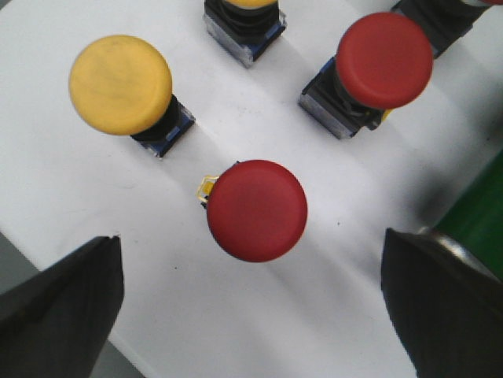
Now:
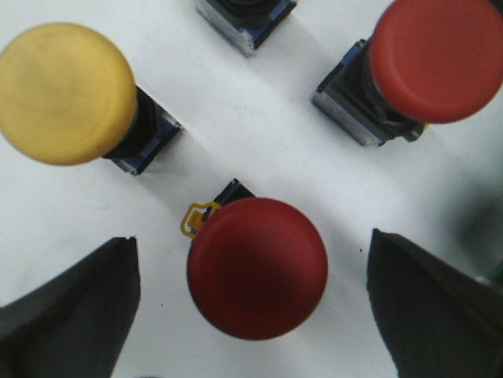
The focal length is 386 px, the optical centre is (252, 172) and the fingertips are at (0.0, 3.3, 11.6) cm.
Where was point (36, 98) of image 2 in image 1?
[103, 86]
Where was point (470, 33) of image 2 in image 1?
[404, 45]
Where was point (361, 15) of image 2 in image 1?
[335, 37]
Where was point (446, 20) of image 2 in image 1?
[387, 37]
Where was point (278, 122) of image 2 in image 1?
[271, 119]
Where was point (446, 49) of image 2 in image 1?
[388, 56]
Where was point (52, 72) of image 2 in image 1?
[115, 68]
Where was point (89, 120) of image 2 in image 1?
[141, 102]
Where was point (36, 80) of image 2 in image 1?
[104, 74]
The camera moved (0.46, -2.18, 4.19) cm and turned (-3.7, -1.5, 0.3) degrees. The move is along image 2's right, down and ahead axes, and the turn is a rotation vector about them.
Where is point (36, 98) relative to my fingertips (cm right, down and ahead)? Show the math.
Same point in image 1: (103, 86)
Lens distortion: small
With the camera's turn undone = (103, 86) rotated by (3.7, 1.5, -0.3) degrees = (112, 61)
Shift in x = 112 - 36 = 76 px
Pixels from centre = 112 - 252 = -140 px
Depth = (focal length * move right - pixels from centre * move ahead) / shift = (386 * 0.46 - (-140) * 4.19) / 76 = (177.56 - (-586.6)) / 76 = 764.16 / 76 = 10.1 cm
Right of the camera = (x - centre x) * depth / focal length = (36 - 252) * 10.1 / 386 = -5.7 cm
Down from the camera = (y - centre y) * depth / focal length = (98 - 172) * 10.1 / 386 = -1.9 cm
Offset = (right, down, depth) - fingertips = (-5.7, -1.9, 10.1) - (0.0, 3.3, 11.6) = (-5.7, -5.2, -1.5) cm
Between the fingers? no
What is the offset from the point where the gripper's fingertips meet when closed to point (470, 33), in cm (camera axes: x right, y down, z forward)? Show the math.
Same point in image 1: (404, 45)
Lens distortion: small
With the camera's turn undone = (404, 45) rotated by (3.7, 1.5, -0.3) degrees = (419, 14)
Shift in x = 419 - 470 = -51 px
Pixels from centre = 419 - 252 = 167 px
Depth = (focal length * move right - pixels from centre * move ahead) / shift = (386 * 0.46 - 167 * 4.19) / (-51) = (177.56 - 699.73) / (-51) = -522.17 / (-51) = 10.2 cm
Right of the camera = (x - centre x) * depth / focal length = (470 - 252) * 10.2 / 386 = 5.8 cm
Down from the camera = (y - centre y) * depth / focal length = (33 - 172) * 10.2 / 386 = -3.7 cm
Offset = (right, down, depth) - fingertips = (5.8, -3.7, 10.2) - (0.0, 3.3, 11.6) = (5.8, -7.0, -1.4) cm
Between the fingers? no
